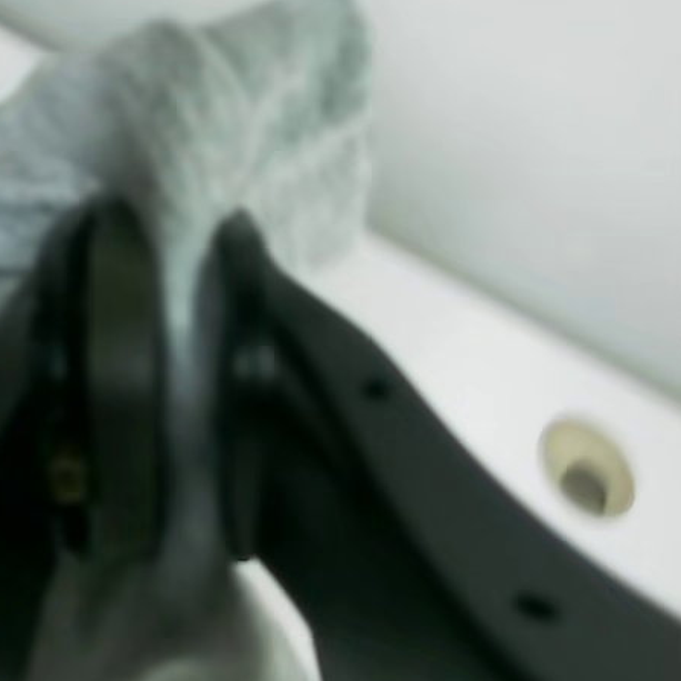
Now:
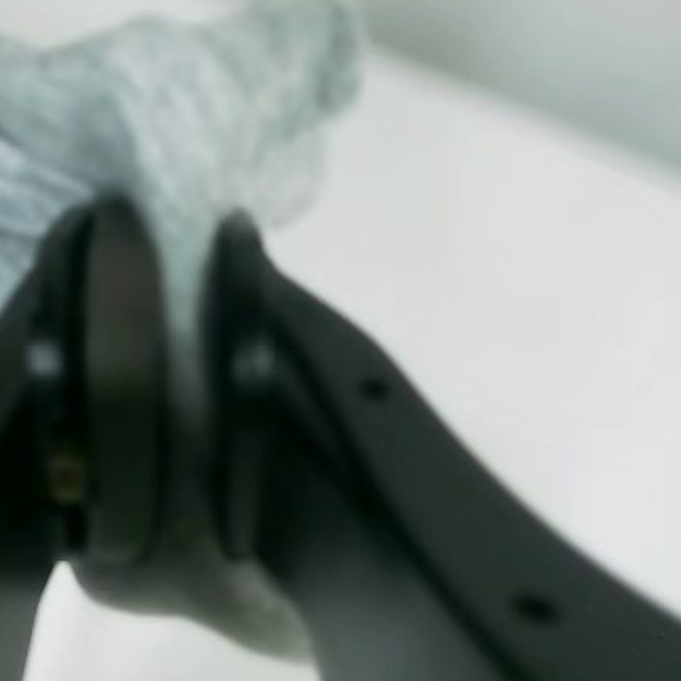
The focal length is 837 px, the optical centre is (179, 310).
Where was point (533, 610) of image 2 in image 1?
on the gripper
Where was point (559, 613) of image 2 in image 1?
on the gripper
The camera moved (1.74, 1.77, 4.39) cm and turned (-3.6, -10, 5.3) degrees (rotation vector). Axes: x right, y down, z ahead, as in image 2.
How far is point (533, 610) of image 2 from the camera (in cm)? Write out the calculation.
Match in image 1: it moves with the camera, so can't triangulate
Depth by eye ≈ 5.8 cm
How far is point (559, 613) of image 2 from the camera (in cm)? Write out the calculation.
Match in image 1: it moves with the camera, so can't triangulate
Depth by eye ≈ 5.7 cm
